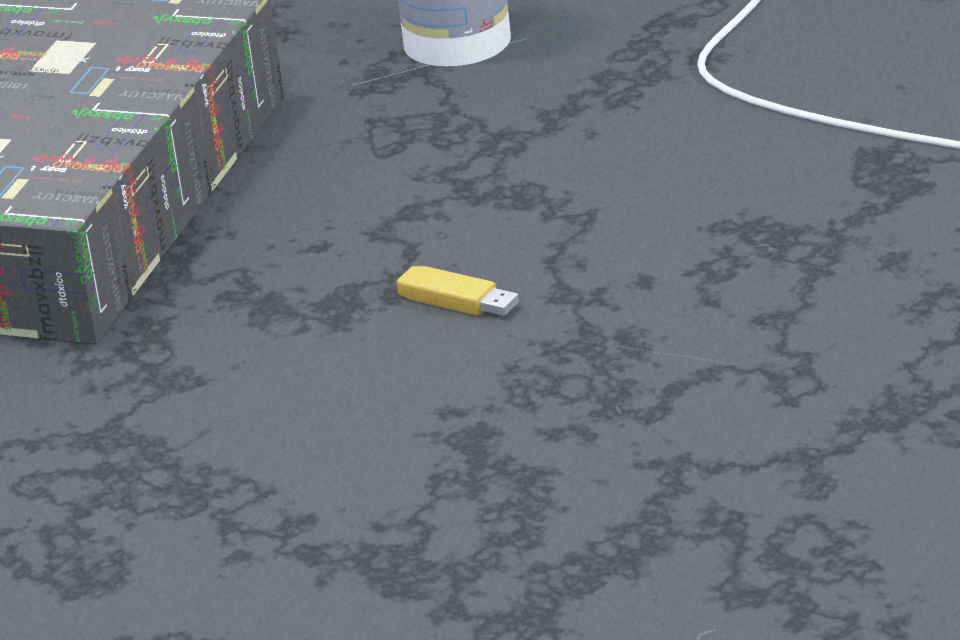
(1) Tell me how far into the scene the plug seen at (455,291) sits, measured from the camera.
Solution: ~1.41 meters
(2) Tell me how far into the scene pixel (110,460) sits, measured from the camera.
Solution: ~1.35 meters
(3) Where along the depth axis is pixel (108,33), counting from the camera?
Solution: ~1.55 meters
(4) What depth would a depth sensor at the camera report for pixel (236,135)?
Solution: ~1.55 meters
